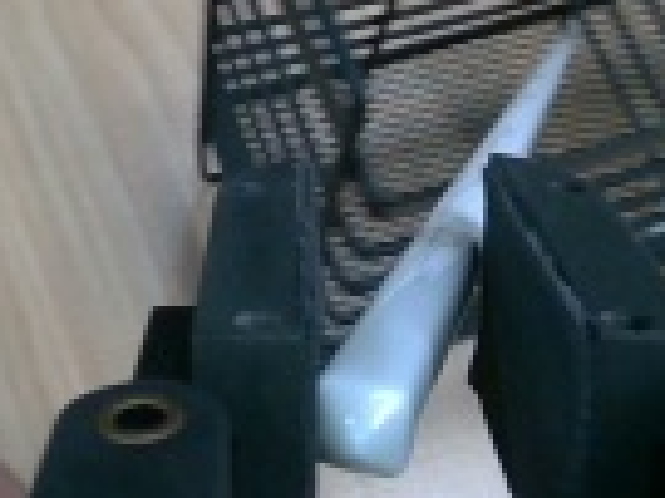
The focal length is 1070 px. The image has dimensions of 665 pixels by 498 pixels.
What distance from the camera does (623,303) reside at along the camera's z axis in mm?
79

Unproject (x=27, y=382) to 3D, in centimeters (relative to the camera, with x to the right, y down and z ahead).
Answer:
(-7.7, 3.3, 27.1)

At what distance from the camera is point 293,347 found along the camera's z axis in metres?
0.076

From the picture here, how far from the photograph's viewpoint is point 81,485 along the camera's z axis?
64 mm

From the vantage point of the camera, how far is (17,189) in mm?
292

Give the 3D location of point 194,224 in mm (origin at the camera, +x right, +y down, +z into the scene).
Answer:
(-38, -7, 294)

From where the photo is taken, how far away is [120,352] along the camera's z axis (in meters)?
0.277

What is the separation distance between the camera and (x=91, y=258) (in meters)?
0.287

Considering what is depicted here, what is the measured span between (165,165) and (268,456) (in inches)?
9.08

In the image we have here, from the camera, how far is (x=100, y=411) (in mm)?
71

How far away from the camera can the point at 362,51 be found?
0.320 m

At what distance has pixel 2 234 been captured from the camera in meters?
0.286

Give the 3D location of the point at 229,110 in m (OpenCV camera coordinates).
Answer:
(-0.024, -0.032, 0.248)
